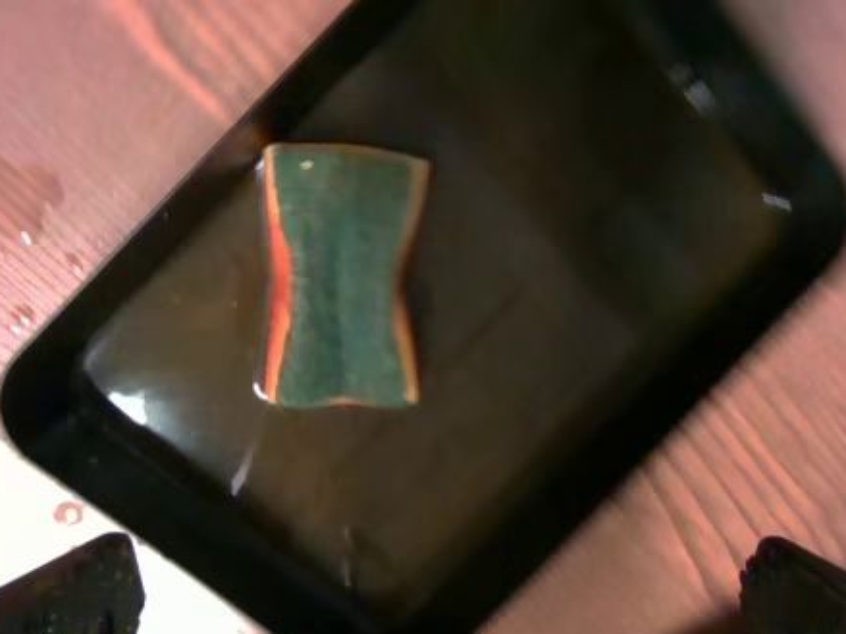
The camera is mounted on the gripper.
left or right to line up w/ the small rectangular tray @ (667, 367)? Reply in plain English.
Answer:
Relative to the gripper, the small rectangular tray @ (667, 367) is on the right.
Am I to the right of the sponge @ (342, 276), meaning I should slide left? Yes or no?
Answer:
Yes.
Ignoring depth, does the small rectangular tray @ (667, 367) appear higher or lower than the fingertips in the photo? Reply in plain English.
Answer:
In the photo, the small rectangular tray @ (667, 367) appears higher than the fingertips.
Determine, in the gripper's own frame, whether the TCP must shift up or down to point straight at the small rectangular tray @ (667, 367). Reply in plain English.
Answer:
To aim directly at the small rectangular tray @ (667, 367), the end effector must shift, in its own frame, down.
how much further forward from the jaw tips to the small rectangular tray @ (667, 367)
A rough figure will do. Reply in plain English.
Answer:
In the pointing direction, the distance still to close between the jaws and the small rectangular tray @ (667, 367) is 170 millimeters.
